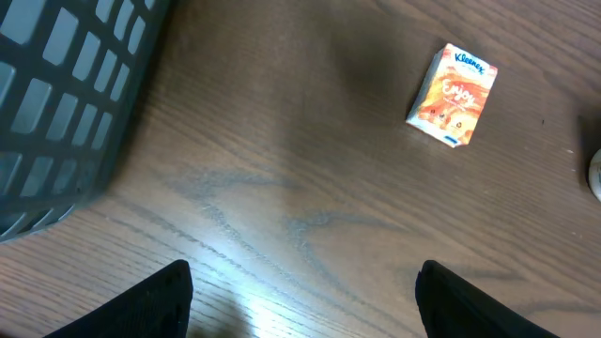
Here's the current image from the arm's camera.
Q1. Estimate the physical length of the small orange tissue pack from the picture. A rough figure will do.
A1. I'd guess 0.07 m.

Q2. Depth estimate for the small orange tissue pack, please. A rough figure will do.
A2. Estimated at 0.25 m.

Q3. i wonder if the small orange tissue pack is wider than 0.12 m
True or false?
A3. false

